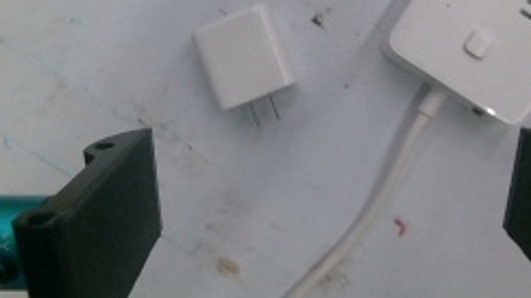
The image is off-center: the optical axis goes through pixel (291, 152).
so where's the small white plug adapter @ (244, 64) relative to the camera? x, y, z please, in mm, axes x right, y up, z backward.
(-26, 49, -264)
